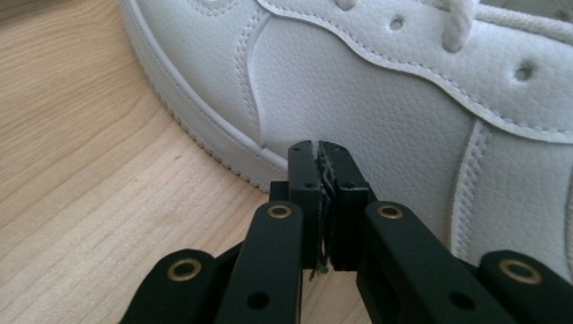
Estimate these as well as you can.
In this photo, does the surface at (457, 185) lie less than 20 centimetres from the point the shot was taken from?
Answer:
yes
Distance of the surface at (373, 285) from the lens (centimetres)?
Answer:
Maybe 7.2 centimetres.
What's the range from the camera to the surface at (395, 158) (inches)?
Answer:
3.5 inches, roughly.
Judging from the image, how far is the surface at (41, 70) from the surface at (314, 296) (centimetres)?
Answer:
Estimated: 15.7 centimetres.
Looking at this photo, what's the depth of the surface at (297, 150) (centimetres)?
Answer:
The camera is 8.9 centimetres from the surface at (297, 150).
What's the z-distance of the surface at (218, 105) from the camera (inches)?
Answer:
Its depth is about 4.4 inches.
